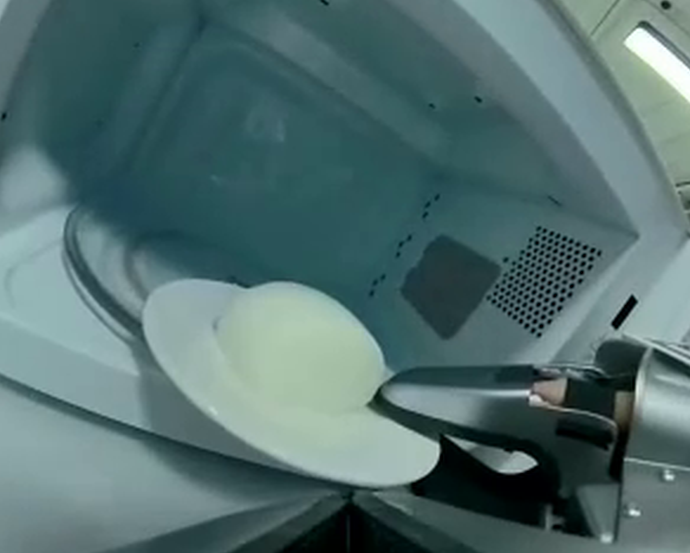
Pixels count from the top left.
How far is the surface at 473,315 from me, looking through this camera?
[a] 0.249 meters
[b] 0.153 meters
a
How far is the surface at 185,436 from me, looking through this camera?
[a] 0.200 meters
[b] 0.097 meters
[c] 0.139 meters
c
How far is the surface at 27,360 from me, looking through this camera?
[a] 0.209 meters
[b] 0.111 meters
b
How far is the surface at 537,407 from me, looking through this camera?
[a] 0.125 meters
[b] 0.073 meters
a
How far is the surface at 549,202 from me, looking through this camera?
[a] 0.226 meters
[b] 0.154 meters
a
